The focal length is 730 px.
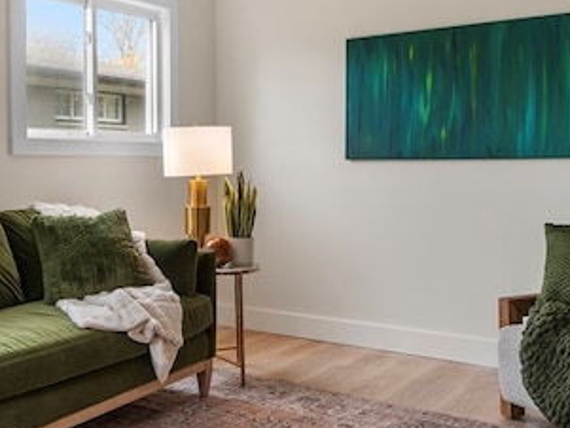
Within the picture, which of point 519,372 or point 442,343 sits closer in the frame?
point 519,372

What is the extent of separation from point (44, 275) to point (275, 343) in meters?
1.90

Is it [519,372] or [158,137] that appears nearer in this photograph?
[519,372]

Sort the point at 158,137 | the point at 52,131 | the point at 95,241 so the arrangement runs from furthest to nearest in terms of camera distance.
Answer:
the point at 158,137
the point at 52,131
the point at 95,241

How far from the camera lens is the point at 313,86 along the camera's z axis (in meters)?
4.69

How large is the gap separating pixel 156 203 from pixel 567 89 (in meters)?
2.42

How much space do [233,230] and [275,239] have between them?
935mm

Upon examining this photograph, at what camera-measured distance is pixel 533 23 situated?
400 cm

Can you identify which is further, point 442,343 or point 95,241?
point 442,343

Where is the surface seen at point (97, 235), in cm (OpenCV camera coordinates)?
(-84, 10, 321)

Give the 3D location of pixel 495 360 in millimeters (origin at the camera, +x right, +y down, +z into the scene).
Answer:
(1109, 780, 4236)

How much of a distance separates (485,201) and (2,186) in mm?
2589

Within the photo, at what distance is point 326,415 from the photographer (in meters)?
3.36

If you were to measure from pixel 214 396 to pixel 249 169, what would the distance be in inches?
72.0

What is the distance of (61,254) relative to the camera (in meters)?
3.11

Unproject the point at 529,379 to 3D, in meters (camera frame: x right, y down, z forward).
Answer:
(0.95, 0.65, 3.15)

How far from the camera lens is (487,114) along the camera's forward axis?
4159 mm

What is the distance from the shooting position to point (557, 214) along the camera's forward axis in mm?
4051

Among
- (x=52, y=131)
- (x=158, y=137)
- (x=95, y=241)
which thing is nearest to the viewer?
(x=95, y=241)

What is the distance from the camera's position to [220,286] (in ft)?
16.7

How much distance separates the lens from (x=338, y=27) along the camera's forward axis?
458 cm

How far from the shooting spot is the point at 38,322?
9.10ft

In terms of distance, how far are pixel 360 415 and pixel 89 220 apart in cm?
147
